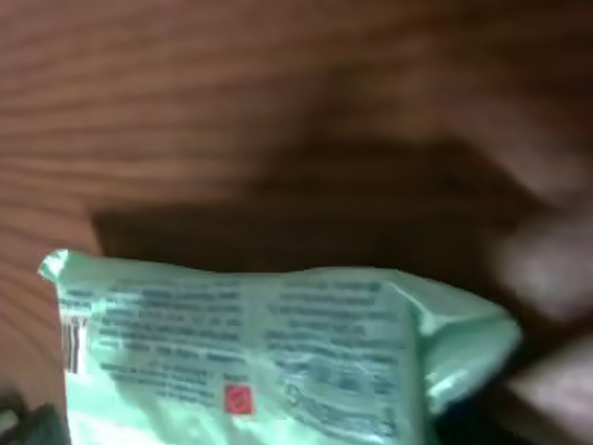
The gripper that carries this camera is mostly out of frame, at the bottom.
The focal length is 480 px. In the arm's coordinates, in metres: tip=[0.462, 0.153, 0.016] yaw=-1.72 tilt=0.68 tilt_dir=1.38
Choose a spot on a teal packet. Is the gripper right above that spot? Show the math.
Teal packet: pixel (260, 383)
Where the gripper would land: (227, 434)
Offset right in the image ~ 0.005 m
Offset up in the image ~ 0.013 m
Image right, in the arm's axes = (cos(yaw), sin(yaw)) = (cos(-1.72), sin(-1.72)) = (-0.149, -0.989)
Image up, in the arm's axes = (-sin(yaw), cos(yaw)) = (0.989, -0.149)
Move = offset right * image right + offset up * image up = 0.005 * (-0.149, -0.989) + 0.013 * (0.989, -0.149) = (0.012, -0.007) m
Target = tip + move = (0.462, 0.153) + (0.012, -0.007) = (0.474, 0.146) m
Length of the move = sqrt(0.012**2 + (-0.007)**2) = 0.014 m
Lined up (within 0.02 m)? 0.014 < 0.02, so yes
